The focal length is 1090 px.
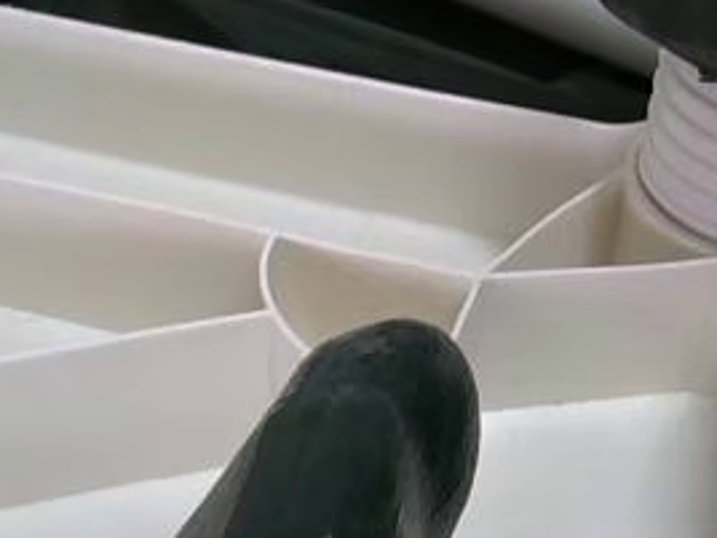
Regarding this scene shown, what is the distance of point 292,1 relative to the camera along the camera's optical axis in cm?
31.0

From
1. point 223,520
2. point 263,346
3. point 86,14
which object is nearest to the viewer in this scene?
point 223,520

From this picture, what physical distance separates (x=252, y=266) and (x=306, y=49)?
111mm

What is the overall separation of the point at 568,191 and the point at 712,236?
0.135 feet

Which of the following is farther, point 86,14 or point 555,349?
point 86,14

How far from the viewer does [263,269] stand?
189mm

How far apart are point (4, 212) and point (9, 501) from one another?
5.5 centimetres

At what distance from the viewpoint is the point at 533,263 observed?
0.643 feet

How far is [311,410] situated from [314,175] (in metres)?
0.167

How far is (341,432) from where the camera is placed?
0.074m

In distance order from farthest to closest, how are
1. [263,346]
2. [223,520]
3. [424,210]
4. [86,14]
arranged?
[86,14], [424,210], [263,346], [223,520]

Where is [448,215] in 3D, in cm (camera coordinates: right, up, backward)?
(2.0, 1.1, -23.5)

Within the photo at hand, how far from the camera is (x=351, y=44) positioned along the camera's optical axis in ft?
0.961

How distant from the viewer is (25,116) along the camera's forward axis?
0.255 m

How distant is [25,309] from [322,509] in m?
0.165

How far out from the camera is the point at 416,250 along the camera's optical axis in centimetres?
23.3

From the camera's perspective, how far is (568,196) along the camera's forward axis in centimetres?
22.2

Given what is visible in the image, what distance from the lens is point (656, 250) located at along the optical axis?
0.643 ft

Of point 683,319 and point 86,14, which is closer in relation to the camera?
point 683,319

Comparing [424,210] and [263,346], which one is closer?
[263,346]

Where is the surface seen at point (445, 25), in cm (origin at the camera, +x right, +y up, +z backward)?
(2.5, 6.6, -29.9)

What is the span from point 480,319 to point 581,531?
0.130ft

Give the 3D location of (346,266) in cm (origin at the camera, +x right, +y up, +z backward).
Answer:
(-0.1, 0.0, -19.3)
